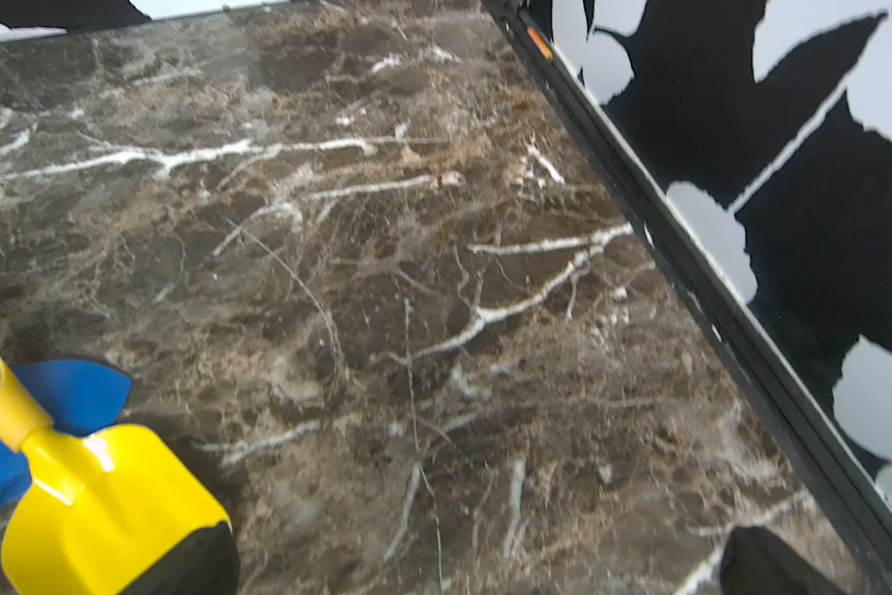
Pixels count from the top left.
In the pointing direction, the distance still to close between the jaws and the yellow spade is 9.7 cm.
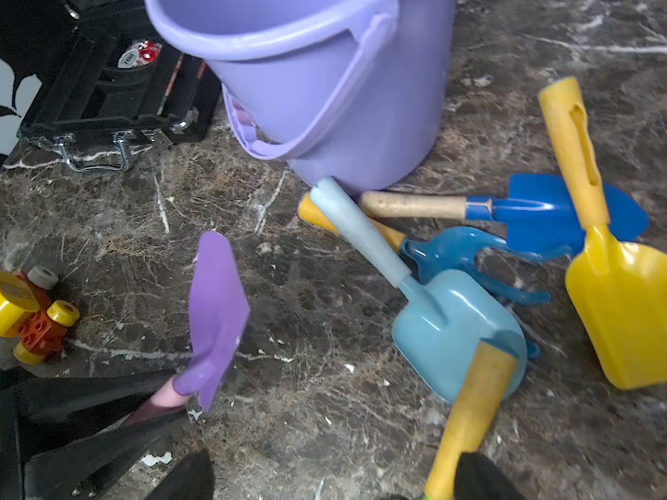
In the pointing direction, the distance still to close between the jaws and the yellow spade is 13.1 cm.
